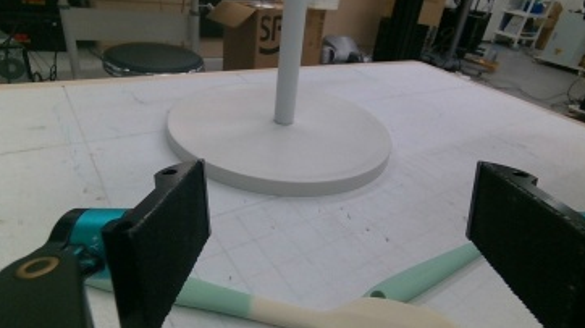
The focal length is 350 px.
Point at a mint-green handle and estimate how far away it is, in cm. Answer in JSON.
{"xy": [411, 281], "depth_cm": 19.4}
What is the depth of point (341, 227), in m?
0.235
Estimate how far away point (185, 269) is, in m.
0.086
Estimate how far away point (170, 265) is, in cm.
7.8
